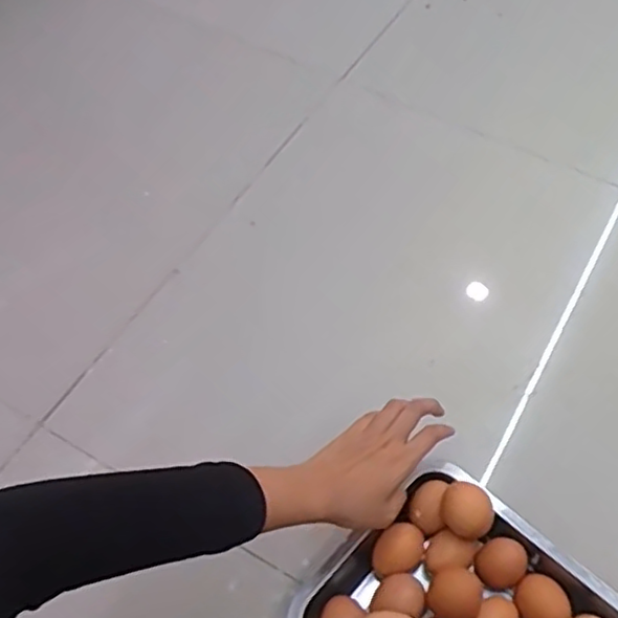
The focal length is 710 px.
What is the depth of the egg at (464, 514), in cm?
62.5
